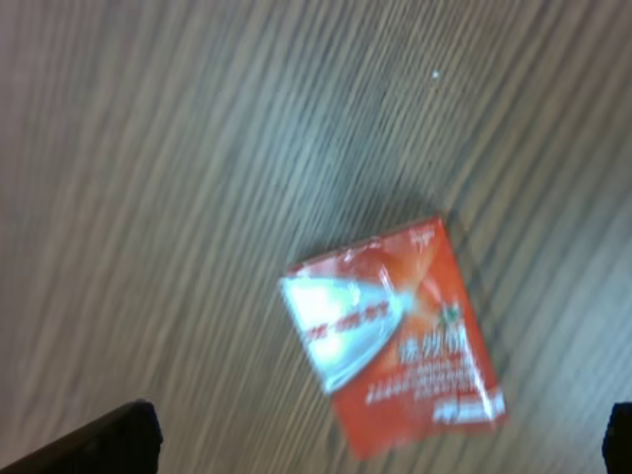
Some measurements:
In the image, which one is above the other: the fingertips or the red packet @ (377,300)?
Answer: the red packet @ (377,300)
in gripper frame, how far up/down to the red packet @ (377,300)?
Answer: down 21 mm
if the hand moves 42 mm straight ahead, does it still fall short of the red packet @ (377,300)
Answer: yes
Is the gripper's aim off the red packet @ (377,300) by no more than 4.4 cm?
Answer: yes
